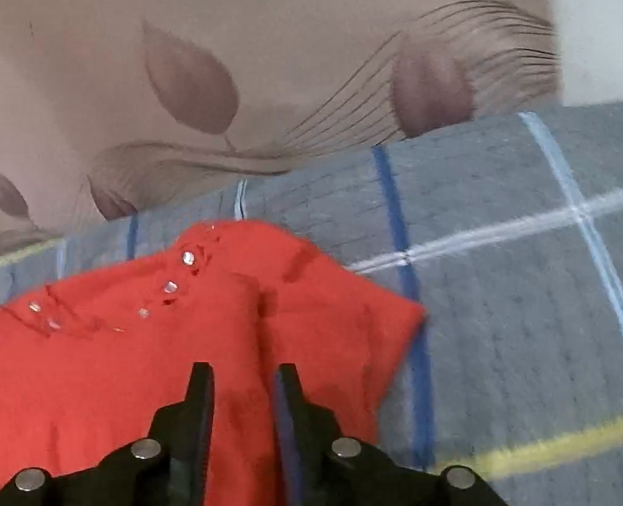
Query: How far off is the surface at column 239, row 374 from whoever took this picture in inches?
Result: 5.4 inches
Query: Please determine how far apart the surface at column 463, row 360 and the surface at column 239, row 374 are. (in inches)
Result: 3.7 inches
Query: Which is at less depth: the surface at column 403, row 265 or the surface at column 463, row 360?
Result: the surface at column 463, row 360
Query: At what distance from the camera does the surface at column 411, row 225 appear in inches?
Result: 8.0 inches
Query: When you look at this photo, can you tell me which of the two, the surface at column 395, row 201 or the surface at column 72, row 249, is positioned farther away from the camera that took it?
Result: the surface at column 72, row 249
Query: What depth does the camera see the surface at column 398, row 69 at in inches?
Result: 8.5 inches
